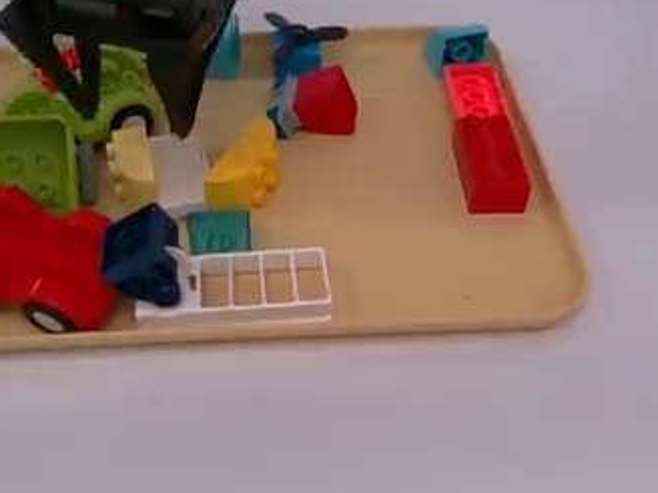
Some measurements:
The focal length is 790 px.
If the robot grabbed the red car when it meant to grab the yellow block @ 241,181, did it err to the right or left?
left
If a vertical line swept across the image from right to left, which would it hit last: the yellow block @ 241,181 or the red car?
the red car
